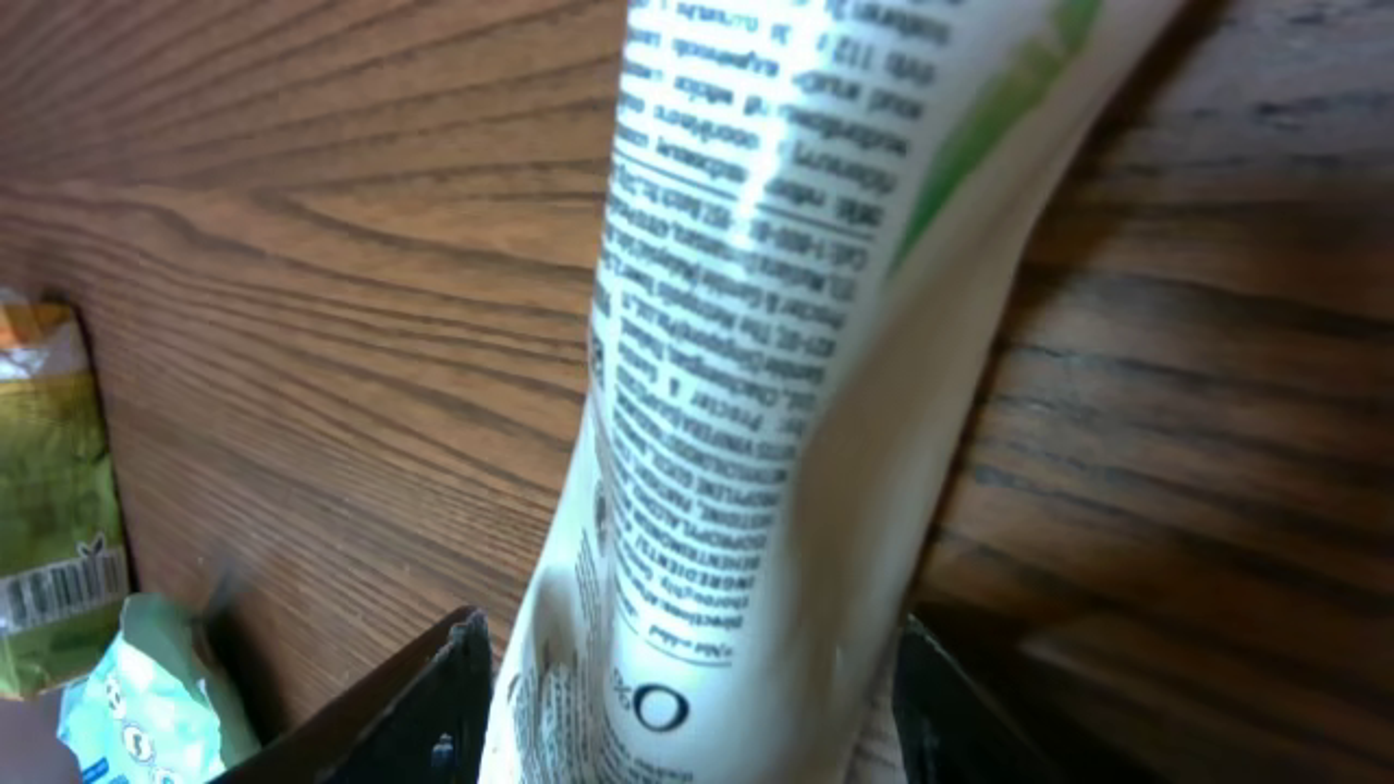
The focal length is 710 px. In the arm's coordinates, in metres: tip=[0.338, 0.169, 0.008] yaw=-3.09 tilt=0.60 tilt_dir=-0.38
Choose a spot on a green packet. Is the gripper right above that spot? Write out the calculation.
Green packet: at (66, 586)
Spot straight below the gripper: (689, 648)
Error right in the image ≈ -0.264 m
Error up in the image ≈ -0.064 m, ignoring height (the point only appears above the landing spot because of the viewpoint)
Image right, in the arm's axes = (cos(yaw), sin(yaw)) = (cos(-3.09), sin(-3.09)) = (-0.999, -0.052)
Image up, in the arm's axes = (-sin(yaw), cos(yaw)) = (0.052, -0.999)
Move = error right × image right + error up × image up = -0.264 × (-0.999, -0.052) + (-0.064) × (0.052, -0.999) = (0.260, 0.078) m
New position = tip + move = (0.338, 0.169) + (0.260, 0.078) = (0.598, 0.247) m
Distance to move = √(0.260² + 0.078²) = 0.271 m
Lined up (within 0.02 m)? 0.271 ≥ 0.02, so no
